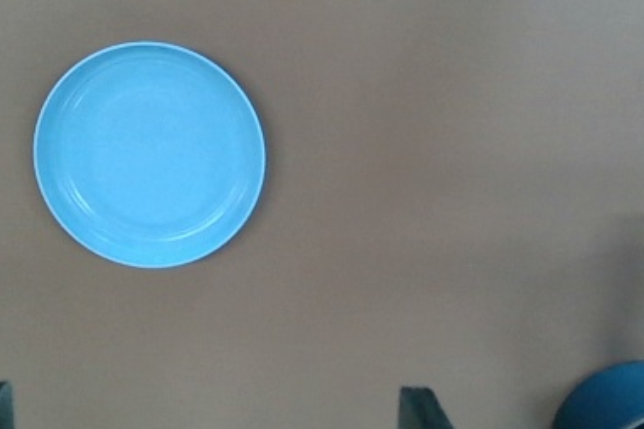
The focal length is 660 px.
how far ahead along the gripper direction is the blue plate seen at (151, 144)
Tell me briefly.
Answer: Roughly 42.8 centimetres ahead of the tips.
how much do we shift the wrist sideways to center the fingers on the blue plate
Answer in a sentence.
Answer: That's 7.7 centimetres to the left.
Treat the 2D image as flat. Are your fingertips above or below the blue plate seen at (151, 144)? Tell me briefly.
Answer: The fingertips appear below the blue plate seen at (151, 144) in the 2D image.
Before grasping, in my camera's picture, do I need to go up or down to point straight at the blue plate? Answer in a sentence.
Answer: The gripper should go up.
